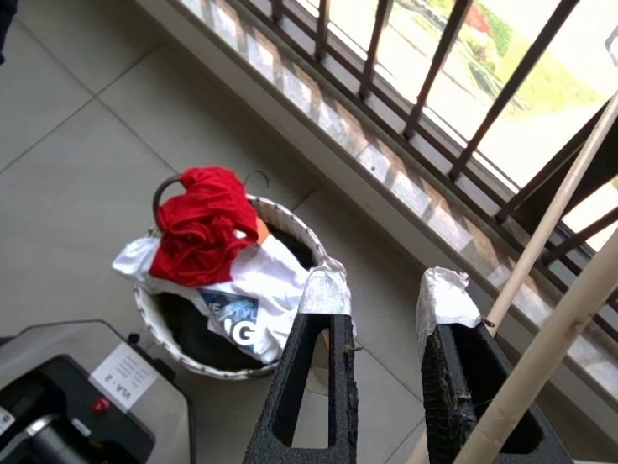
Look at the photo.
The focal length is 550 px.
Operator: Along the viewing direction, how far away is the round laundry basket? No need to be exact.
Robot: Approximately 1.09 m.
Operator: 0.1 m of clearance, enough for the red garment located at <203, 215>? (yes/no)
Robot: No.
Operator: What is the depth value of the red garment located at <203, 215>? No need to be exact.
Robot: Approximately 0.97 m.
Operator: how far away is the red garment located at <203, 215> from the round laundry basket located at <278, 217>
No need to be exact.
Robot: Approximately 0.17 m.
